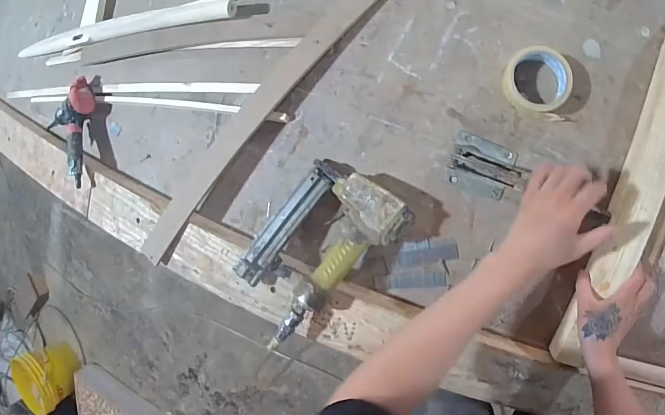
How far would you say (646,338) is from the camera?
53.3 centimetres

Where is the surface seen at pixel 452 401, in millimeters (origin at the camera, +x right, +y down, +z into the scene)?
(172, 306, 589)

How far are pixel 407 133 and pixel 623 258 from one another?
36.5 centimetres

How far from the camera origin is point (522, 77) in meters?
0.54

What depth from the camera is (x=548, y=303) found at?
1.883ft

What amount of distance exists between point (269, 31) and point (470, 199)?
397 mm

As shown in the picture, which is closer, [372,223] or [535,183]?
[535,183]

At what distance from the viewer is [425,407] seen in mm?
603

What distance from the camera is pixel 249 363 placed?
1.64 metres

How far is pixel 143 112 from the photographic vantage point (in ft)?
2.34

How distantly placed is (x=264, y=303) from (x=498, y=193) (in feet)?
1.29

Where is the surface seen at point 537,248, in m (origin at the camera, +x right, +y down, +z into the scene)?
(0.213, 0.045, 0.403)

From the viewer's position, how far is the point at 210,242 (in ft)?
2.11

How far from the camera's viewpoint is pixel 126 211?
68.9 cm

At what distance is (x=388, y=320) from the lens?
23.07 inches

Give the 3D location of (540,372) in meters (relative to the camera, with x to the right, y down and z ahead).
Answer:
(0.302, 0.256, 0.546)

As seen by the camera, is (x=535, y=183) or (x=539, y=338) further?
(x=539, y=338)

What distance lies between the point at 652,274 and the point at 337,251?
492 millimetres

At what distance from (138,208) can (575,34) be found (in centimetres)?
76.5

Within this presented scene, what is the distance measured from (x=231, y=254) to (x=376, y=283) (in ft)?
0.75
